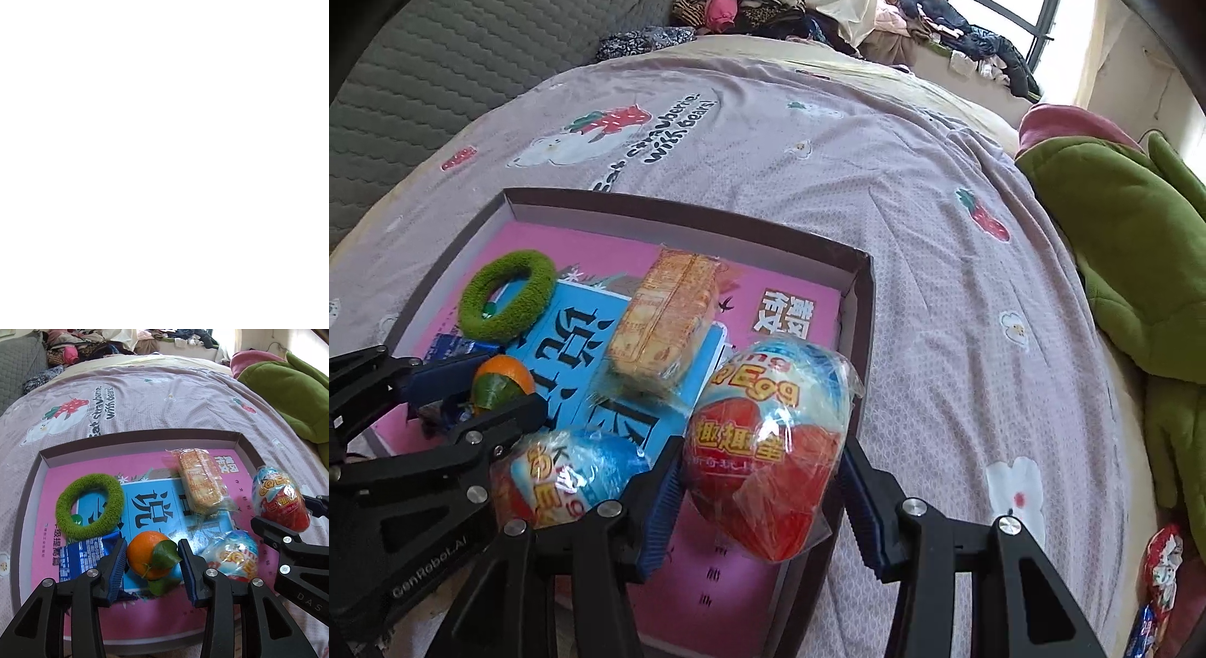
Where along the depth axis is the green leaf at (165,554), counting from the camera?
Estimated at 9.1 cm.
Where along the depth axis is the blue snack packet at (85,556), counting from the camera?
Estimated at 10.5 cm.
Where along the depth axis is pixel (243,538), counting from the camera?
Estimated at 10.6 cm.
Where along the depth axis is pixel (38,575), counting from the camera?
Estimated at 10.4 cm.
